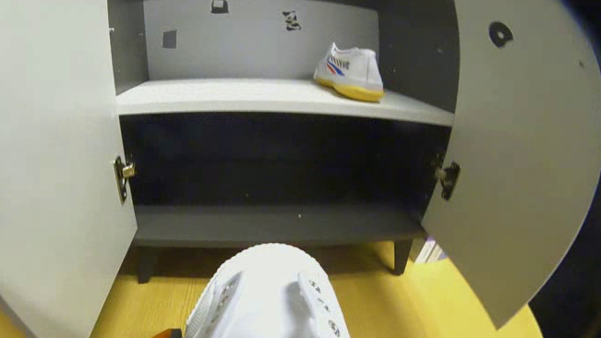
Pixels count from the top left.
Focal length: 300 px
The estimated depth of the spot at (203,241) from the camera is 35.2 cm.
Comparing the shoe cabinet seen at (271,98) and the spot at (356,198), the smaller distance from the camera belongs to the shoe cabinet seen at (271,98).
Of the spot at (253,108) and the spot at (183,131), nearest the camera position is the spot at (253,108).
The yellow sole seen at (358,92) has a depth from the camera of 35.7 cm.
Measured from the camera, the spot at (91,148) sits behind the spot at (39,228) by 8.4 cm.
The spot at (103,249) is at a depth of 23.5 cm.
